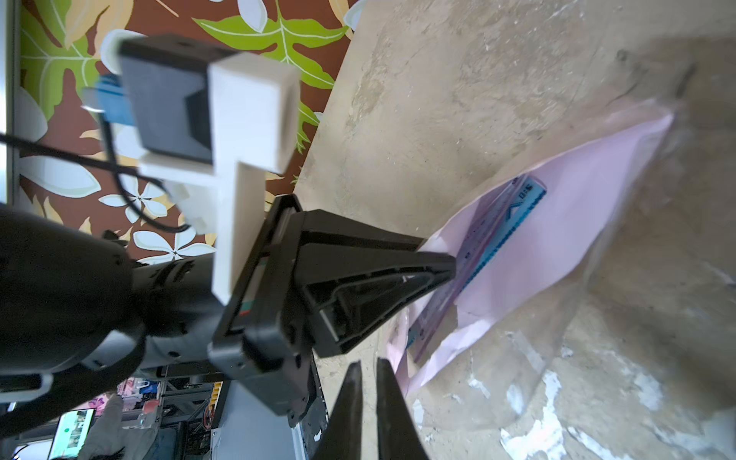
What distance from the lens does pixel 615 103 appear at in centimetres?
13.6

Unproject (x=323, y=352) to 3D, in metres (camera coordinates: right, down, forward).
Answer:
(-0.024, 0.065, 0.146)

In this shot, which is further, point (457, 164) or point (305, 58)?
point (305, 58)

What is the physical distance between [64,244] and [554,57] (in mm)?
273

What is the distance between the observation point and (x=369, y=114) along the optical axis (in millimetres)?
345

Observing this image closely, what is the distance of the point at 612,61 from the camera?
0.141 m

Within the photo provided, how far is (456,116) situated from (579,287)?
149 mm

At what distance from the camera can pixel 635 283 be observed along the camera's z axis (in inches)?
4.66

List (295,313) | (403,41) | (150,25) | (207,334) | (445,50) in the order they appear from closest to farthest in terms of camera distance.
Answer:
1. (295,313)
2. (207,334)
3. (445,50)
4. (403,41)
5. (150,25)

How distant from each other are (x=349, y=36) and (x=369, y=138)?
28.3 centimetres

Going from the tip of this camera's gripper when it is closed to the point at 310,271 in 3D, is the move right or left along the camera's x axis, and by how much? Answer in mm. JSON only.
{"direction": "left", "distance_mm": 25}

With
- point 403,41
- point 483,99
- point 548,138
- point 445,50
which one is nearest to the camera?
point 548,138

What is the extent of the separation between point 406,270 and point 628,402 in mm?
110

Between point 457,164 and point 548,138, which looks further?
point 457,164

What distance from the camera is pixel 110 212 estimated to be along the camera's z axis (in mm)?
477

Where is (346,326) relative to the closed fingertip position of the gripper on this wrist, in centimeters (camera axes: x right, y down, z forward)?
(-1.2, 0.0, 4.8)

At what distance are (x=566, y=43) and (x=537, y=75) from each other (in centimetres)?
2.0

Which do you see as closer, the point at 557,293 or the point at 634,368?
the point at 634,368

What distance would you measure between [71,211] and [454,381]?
0.651m

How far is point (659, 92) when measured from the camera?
0.405 feet

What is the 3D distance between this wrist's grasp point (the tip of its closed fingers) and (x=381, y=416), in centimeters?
2.9

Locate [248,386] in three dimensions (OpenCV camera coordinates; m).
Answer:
(-0.049, 0.061, 0.108)

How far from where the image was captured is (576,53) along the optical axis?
0.156 metres

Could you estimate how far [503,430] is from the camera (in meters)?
0.151

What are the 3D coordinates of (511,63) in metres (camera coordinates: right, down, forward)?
(0.106, -0.113, 0.189)

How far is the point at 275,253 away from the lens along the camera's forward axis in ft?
0.401

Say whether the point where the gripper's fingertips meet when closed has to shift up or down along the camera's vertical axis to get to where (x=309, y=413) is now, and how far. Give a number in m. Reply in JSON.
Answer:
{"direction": "down", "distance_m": 0.166}
